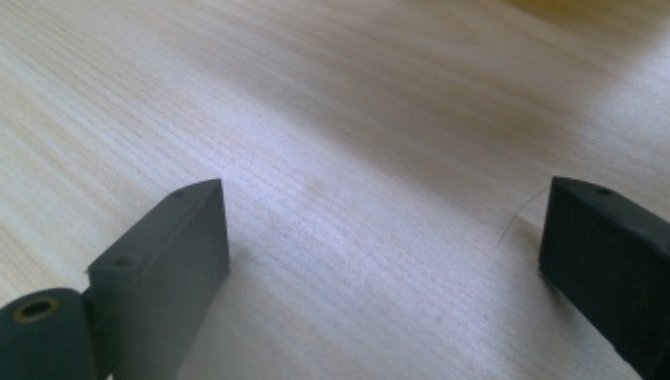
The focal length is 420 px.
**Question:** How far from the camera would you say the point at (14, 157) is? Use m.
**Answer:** 0.123 meters

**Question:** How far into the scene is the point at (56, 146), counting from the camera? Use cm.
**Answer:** 12.4 centimeters

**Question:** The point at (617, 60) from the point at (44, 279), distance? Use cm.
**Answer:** 18.0 centimeters

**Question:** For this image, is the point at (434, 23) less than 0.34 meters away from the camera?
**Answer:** yes

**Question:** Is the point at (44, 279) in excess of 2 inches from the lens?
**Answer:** yes

